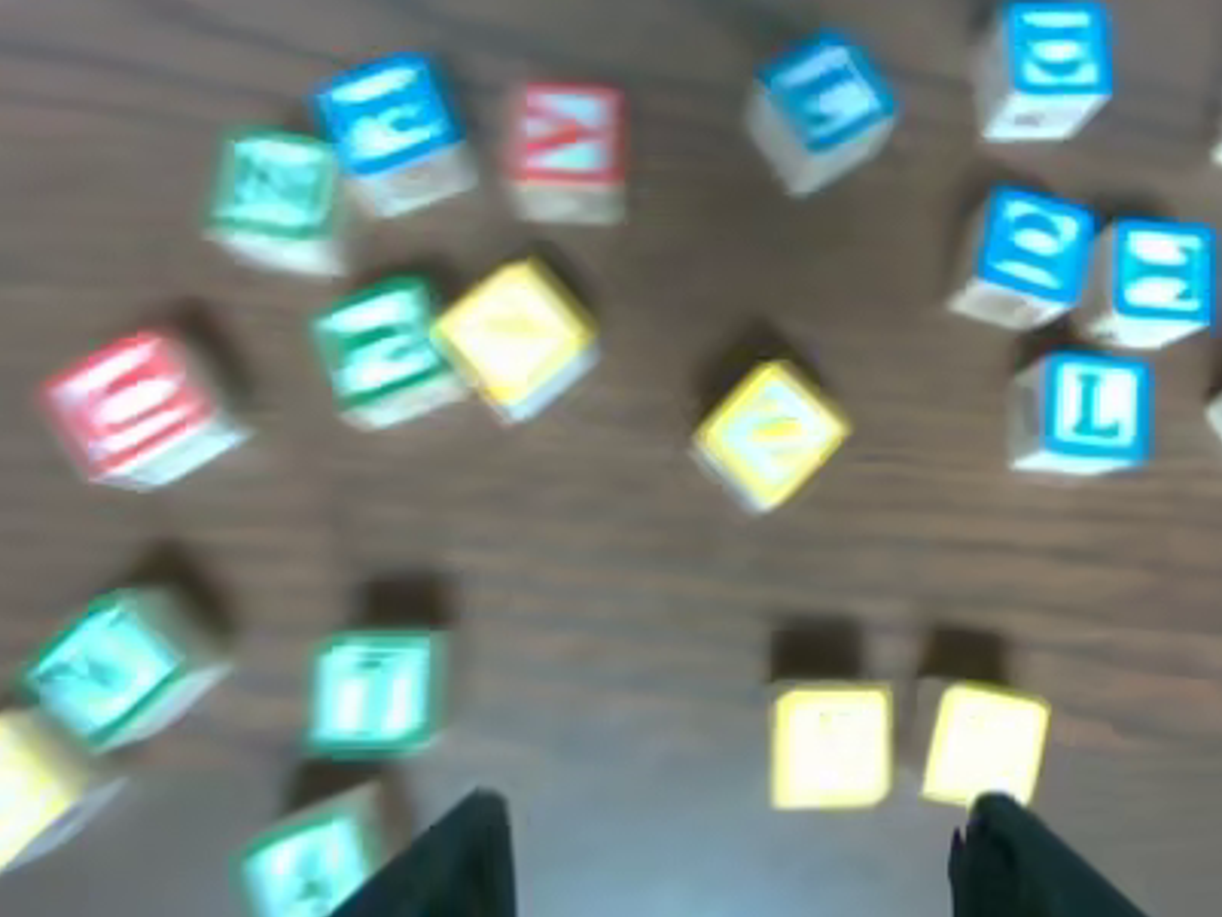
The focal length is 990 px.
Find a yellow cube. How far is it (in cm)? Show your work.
Pixel: (772, 434)
Endpoints: (722, 482), (815, 389)
Size in pixels = sqrt((815 - 722)^2 + (482 - 389)^2) = 132 px
Real size: about 3.7 cm
Depth = focal length * real size / size in pixels = 990 * 3.7 / 132 = 27.8 cm
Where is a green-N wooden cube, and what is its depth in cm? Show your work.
Pixel: (394, 376)
Endpoints: (363, 294), (408, 417)
Size in pixels = sqrt((408 - 363)^2 + (417 - 294)^2) = 131 px
Real size: about 3.6 cm
Depth = focal length * real size / size in pixels = 990 * 3.6 / 131 = 27.2 cm
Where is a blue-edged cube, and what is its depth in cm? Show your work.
Pixel: (821, 99)
Endpoints: (759, 150), (878, 71)
Size in pixels = sqrt((878 - 759)^2 + (150 - 71)^2) = 143 px
Real size: about 4.3 cm
Depth = focal length * real size / size in pixels = 990 * 4.3 / 143 = 29.8 cm
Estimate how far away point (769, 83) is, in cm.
28.7
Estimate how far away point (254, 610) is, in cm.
28.7
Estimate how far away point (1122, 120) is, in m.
0.330
